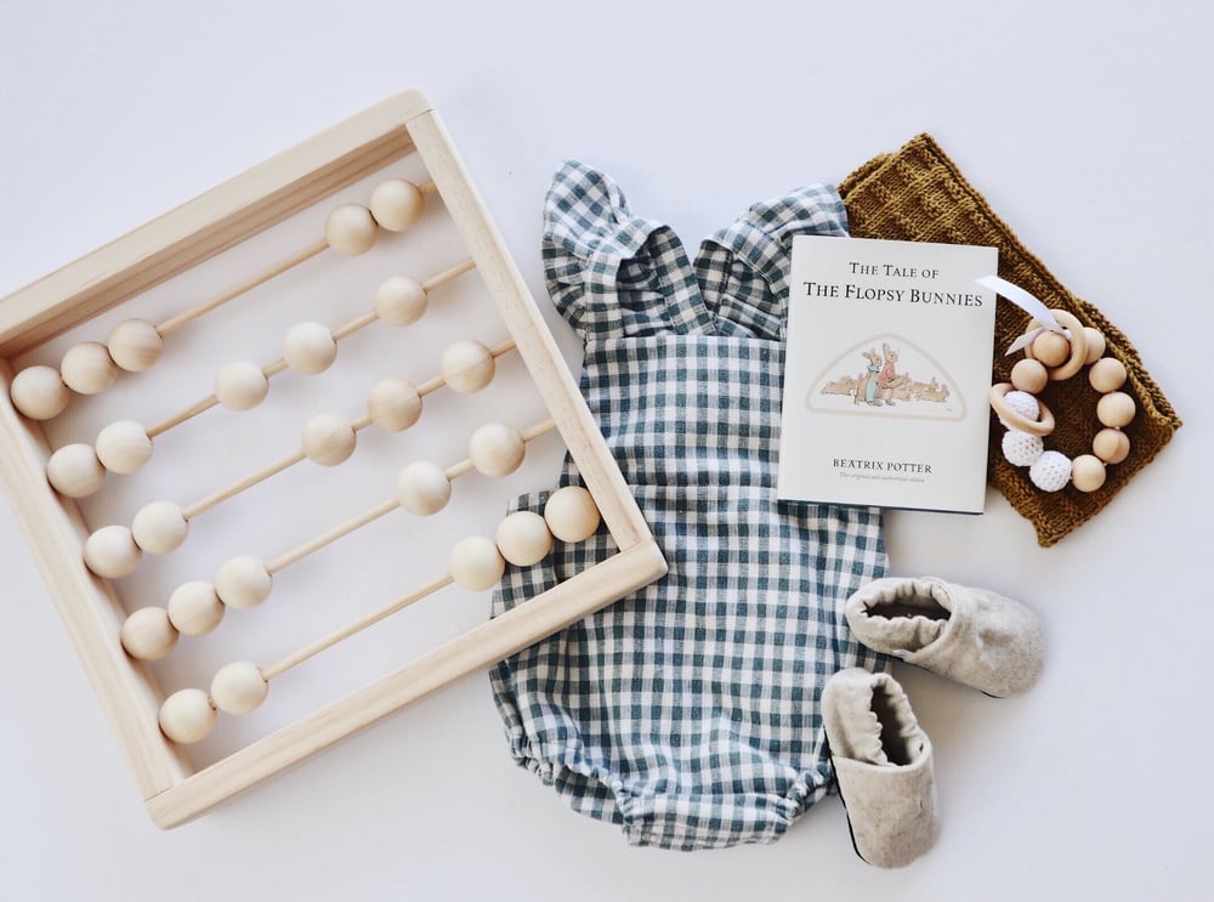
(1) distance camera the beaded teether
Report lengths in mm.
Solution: About 831mm
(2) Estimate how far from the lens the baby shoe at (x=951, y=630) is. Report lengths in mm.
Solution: About 803mm
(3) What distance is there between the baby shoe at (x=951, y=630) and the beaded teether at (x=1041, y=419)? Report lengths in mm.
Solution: About 127mm
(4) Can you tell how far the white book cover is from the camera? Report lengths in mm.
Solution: About 846mm
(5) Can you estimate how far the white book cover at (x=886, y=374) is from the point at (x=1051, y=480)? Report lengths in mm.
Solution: About 105mm
